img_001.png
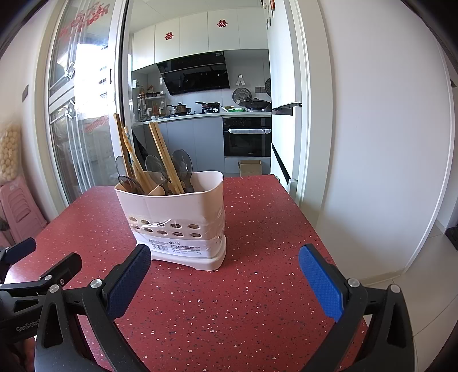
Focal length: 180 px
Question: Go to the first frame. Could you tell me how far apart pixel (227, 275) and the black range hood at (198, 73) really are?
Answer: 241.6 centimetres.

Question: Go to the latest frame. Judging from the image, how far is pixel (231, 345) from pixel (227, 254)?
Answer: 15.4 centimetres.

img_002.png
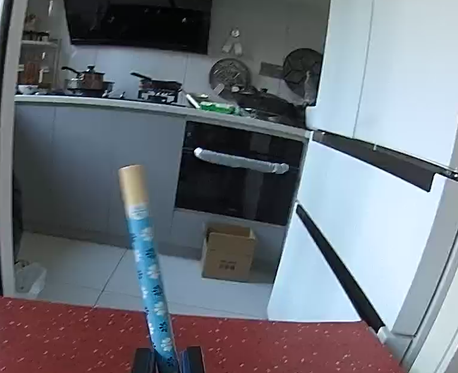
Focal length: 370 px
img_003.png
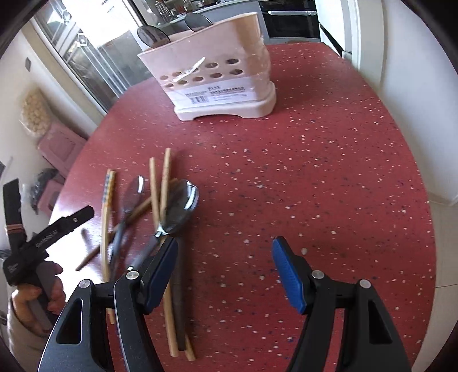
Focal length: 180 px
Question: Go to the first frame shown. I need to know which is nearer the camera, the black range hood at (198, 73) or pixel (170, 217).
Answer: Pixel (170, 217).

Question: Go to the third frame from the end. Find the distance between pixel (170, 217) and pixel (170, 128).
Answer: 194.8 centimetres.

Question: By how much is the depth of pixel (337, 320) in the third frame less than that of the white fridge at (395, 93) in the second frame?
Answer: 59.1 centimetres.

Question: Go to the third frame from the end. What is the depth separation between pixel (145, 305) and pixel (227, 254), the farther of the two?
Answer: 9.2 centimetres.

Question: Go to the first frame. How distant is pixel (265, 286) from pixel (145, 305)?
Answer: 16.5 centimetres.

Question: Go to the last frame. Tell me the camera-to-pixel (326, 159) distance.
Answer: 16.9 centimetres.

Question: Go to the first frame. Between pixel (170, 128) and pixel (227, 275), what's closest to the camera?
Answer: Pixel (227, 275).

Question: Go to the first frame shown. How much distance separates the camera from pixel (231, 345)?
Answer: 14.0 centimetres.

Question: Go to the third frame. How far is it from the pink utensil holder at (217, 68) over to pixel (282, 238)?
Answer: 19.9 centimetres.

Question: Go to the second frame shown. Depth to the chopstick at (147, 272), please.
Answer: 11.0 centimetres.

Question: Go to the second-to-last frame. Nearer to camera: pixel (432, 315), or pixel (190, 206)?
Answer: Pixel (432, 315).

